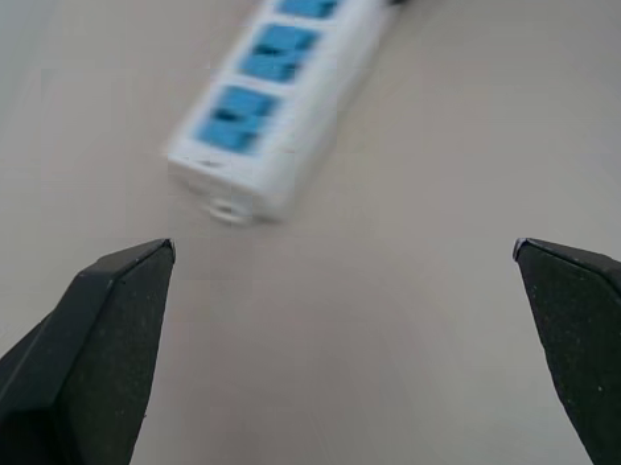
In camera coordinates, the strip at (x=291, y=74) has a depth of 23.3 cm.
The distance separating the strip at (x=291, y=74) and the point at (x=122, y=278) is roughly 17.6 cm.
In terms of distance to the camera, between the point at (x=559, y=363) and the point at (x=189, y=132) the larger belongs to the point at (x=189, y=132).
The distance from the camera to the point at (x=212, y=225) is 26.2 cm.
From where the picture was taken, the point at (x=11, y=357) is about 6.2 cm away.
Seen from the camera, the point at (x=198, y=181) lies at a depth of 24.0 cm.
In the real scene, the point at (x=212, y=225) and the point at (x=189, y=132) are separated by 5.0 cm, point to point.
